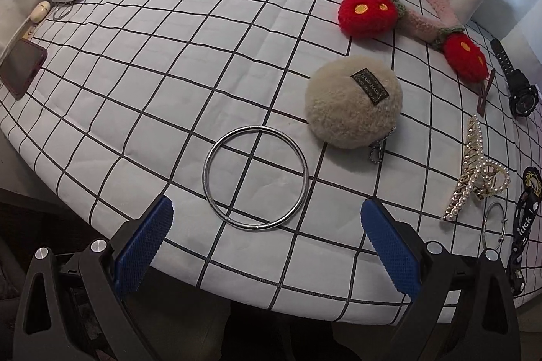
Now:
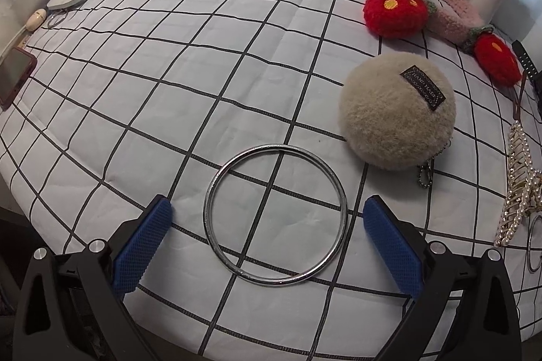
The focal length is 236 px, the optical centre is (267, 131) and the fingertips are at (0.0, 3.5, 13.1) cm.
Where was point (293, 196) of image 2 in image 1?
[268, 164]
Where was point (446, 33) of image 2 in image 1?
[416, 32]
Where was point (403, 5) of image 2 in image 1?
[371, 10]
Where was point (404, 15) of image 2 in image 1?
[371, 19]
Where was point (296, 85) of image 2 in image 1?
[274, 79]
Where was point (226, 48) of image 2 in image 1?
[219, 47]
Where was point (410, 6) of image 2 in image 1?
[378, 11]
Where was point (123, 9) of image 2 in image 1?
[128, 6]
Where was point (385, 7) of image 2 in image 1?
[355, 12]
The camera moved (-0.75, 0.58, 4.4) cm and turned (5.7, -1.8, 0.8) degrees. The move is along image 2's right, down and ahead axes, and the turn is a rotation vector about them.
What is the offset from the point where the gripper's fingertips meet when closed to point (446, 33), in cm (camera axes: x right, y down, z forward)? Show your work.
Match in image 1: (416, 32)
Lens distortion: too large to triangulate
Depth by eye ≈ 17.1 cm
Right of the camera ≈ 17.9 cm
Down from the camera ≈ -9.9 cm
Offset = (right, down, depth) - fingertips = (17.9, -9.9, 17.1) - (0.0, 3.5, 13.1) = (17.9, -13.4, 4.0) cm
Between the fingers? no
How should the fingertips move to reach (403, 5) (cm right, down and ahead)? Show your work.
Match in image 1: (371, 10)
Lens distortion: too large to triangulate
Depth by eye ≈ 14.9 cm
Right of the camera ≈ 11.1 cm
Down from the camera ≈ -10.3 cm
Offset = (right, down, depth) - fingertips = (11.1, -10.3, 14.9) - (0.0, 3.5, 13.1) = (11.1, -13.8, 1.8) cm
Between the fingers? no
